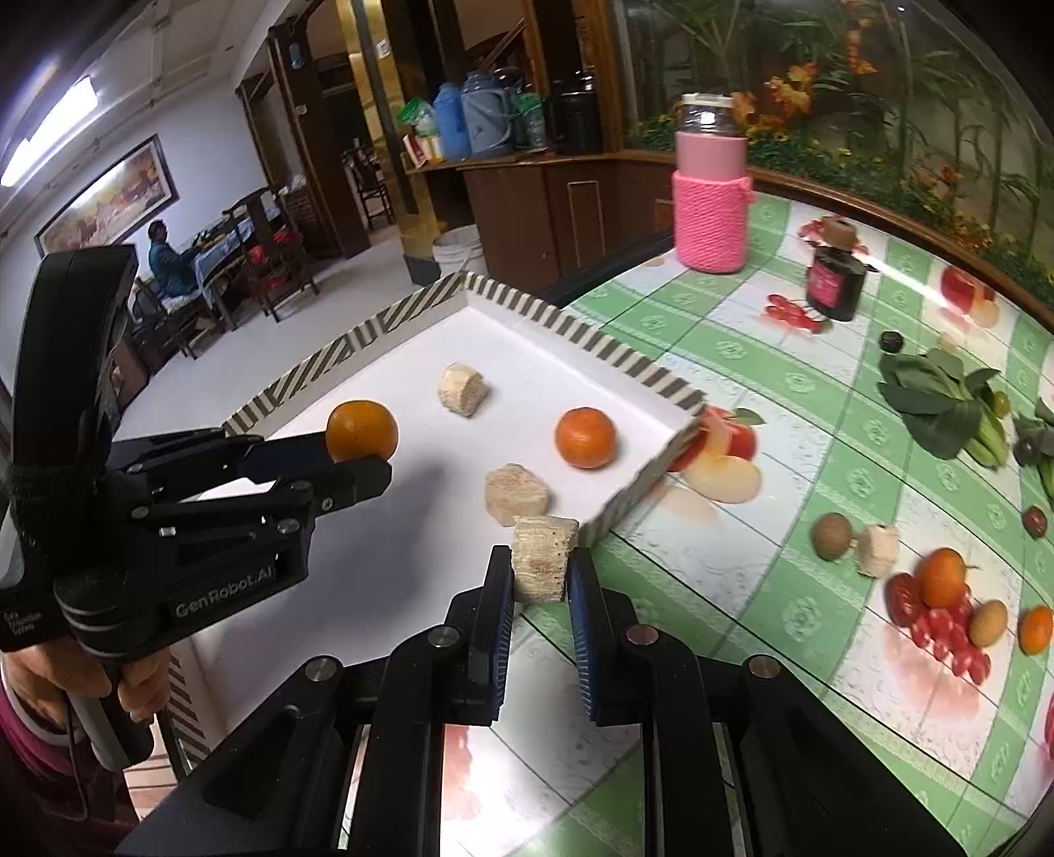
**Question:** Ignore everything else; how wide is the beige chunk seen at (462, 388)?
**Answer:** 2.8 centimetres

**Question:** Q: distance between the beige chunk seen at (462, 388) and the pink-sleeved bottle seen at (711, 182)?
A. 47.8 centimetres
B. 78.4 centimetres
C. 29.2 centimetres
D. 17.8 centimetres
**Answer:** C.

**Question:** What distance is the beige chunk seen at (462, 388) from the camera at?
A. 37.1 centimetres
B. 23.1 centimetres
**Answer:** B.

